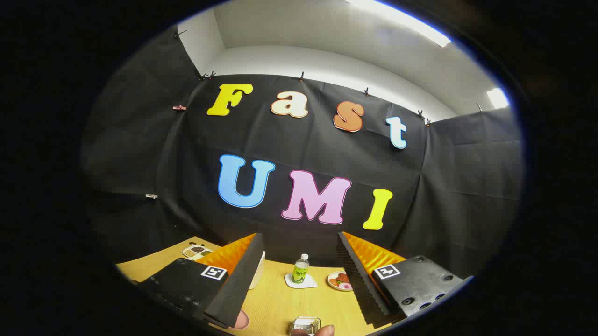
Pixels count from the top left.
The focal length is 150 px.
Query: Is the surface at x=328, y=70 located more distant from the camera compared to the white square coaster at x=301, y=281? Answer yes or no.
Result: yes
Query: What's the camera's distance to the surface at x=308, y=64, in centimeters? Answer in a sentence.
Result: The depth of the surface at x=308, y=64 is 94.8 centimeters.
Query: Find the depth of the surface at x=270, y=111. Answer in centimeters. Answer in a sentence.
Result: The surface at x=270, y=111 has a depth from the camera of 82.8 centimeters.
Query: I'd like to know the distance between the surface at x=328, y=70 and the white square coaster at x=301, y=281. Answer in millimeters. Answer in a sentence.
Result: In the real scene, the surface at x=328, y=70 and the white square coaster at x=301, y=281 are separated by 1589 millimeters, point to point.
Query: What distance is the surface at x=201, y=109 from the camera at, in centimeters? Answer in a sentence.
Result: From the lens, the surface at x=201, y=109 is about 81.0 centimeters away.
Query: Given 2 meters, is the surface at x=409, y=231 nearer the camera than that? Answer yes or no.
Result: yes
